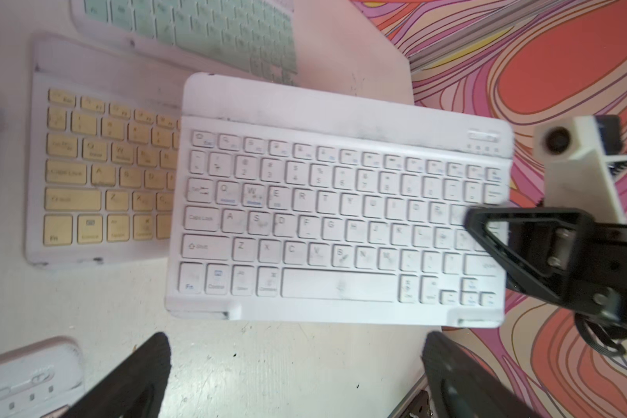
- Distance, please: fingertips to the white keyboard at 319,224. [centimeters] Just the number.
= 9.0
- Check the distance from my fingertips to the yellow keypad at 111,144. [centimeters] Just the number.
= 19.4
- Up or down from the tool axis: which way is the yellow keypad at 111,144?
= up
